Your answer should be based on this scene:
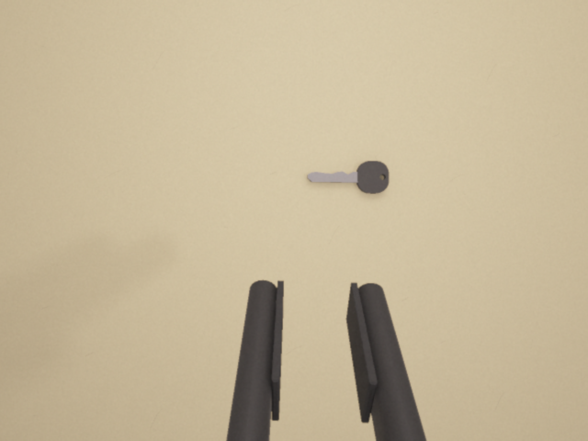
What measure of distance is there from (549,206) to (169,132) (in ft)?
0.880

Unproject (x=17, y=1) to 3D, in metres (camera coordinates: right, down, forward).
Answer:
(-0.175, -0.139, 0.249)

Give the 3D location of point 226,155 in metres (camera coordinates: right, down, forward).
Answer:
(-0.044, -0.043, 0.259)

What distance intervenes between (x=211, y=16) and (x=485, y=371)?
0.994 feet

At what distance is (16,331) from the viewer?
0.241 m

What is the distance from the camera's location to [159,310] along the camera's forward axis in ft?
0.822

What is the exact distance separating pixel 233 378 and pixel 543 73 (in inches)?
11.95

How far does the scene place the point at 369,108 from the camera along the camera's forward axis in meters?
0.271

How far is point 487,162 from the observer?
278 mm

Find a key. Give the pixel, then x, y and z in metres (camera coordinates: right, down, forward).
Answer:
[362,177], at (0.046, -0.029, 0.264)

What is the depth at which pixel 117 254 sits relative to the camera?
249 millimetres

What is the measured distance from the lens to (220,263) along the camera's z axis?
0.256 m

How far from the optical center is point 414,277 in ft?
0.884

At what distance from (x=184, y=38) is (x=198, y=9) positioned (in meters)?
0.022

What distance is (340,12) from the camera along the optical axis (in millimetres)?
271

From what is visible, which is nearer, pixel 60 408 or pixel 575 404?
pixel 60 408

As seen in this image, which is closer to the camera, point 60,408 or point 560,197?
point 60,408
